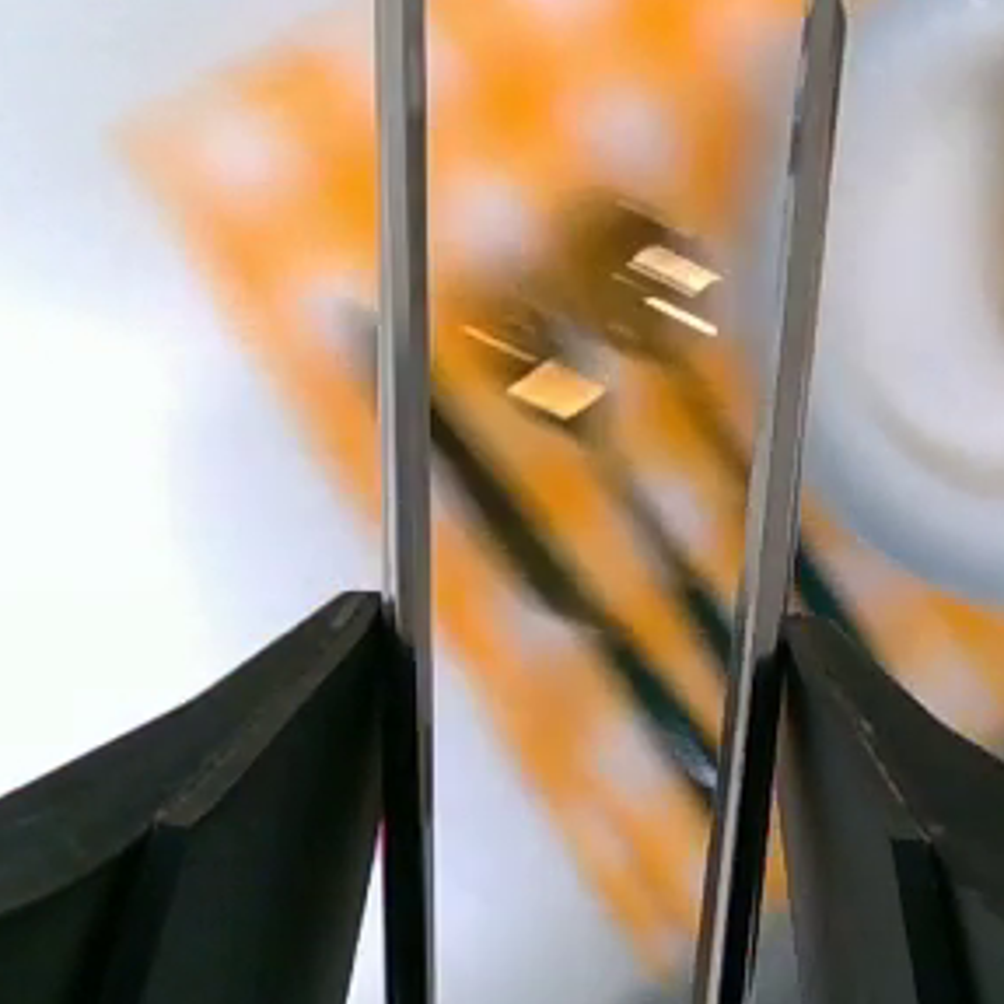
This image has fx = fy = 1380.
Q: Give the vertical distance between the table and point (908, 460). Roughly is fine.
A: It's 3 centimetres up.
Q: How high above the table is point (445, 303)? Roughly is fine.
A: Its height is 0 centimetres.
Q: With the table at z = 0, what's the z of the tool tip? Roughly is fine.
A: The drop is 25 centimetres.
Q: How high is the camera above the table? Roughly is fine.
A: It's 40 centimetres up.
